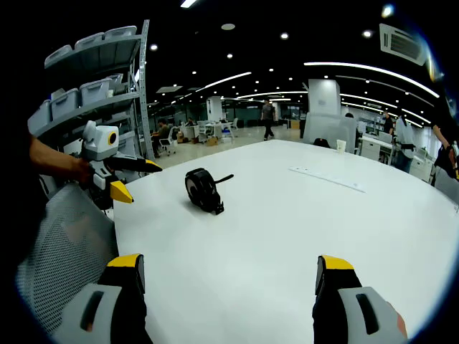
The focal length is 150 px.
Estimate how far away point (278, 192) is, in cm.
39.0
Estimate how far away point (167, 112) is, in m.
5.327
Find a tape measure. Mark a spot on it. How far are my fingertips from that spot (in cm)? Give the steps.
Where the fingertips would meet: at (235, 252), depth: about 12.5 cm
Tape measure: at (202, 188), depth: about 31.6 cm
Forward = object depth - fingertip depth = 31.6 - 12.5 = 19.1 cm
Right of the fingertips: about -6.4 cm
Down from the fingertips: about -4.9 cm
Distance = sqrt(forward^2 + right^2 + down^2) = sqrt(19.1^2 + (-6.4)^2 + (-4.9)^2) = 20.7 cm
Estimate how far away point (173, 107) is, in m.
5.340
